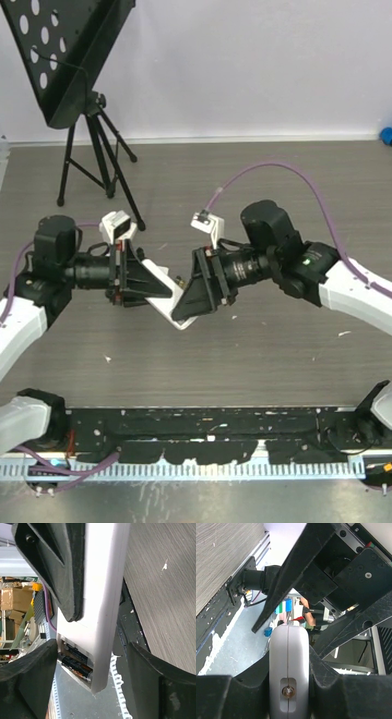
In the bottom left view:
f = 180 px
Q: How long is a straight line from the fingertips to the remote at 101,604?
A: I'd put it at 5.3cm.
